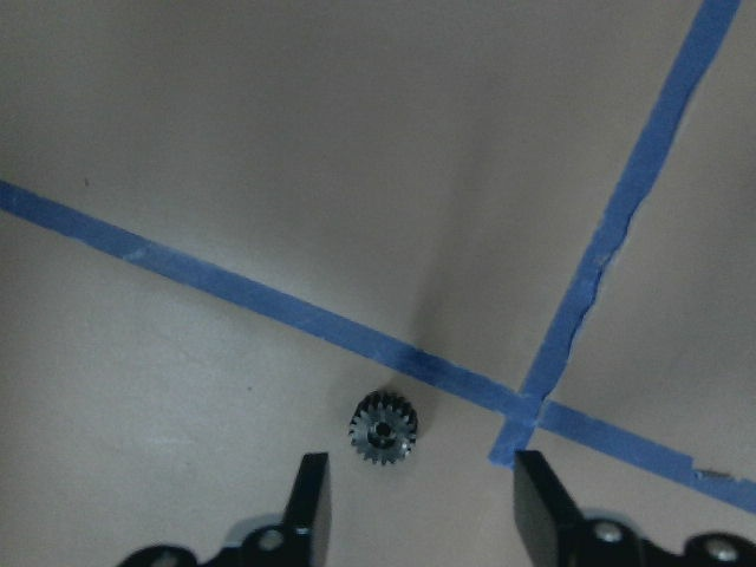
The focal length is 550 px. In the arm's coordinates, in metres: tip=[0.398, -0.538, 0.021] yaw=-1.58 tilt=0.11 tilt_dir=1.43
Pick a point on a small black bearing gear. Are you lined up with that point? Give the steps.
Small black bearing gear: pixel (380, 429)
Where the gripper would land: (424, 446)
Offset right in the picture ≈ -0.014 m
Offset up in the picture ≈ 0.009 m
Picture right, in the arm's axes = (cos(yaw), sin(yaw)) = (cos(-1.58), sin(-1.58)) = (-0.009, -1.000)
Picture up, in the arm's axes = (-sin(yaw), cos(yaw)) = (1.000, -0.009)
Move = offset right · picture right + offset up · picture up = -0.014 · (-0.009, -1.000) + 0.009 · (1.000, -0.009) = (0.009, 0.014) m
Goal = tip + move = (0.398, -0.538) + (0.009, 0.014) = (0.407, -0.524) m
Length of the move = √(0.009² + 0.014²) = 0.017 m
Lined up (within 0.02 m)? 0.017 < 0.02, so yes
